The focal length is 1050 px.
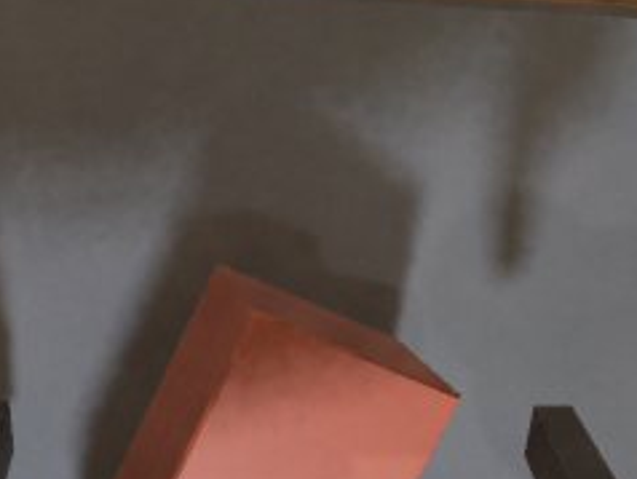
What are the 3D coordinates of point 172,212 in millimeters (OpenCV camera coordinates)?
(-24, -4, 173)

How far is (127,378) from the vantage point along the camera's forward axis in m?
0.18

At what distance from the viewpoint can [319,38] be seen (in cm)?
17.4

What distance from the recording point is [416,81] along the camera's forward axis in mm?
180

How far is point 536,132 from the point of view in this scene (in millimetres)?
189

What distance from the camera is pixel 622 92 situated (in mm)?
192

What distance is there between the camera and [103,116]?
16.6 centimetres

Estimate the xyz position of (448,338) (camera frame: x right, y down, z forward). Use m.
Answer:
(0.023, 0.018, 0.194)

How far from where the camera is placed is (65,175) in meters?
0.17

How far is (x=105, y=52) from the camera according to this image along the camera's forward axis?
164 mm

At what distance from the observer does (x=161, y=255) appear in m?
0.17

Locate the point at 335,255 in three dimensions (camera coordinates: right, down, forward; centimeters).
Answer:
(0.3, 0.3, 18.4)
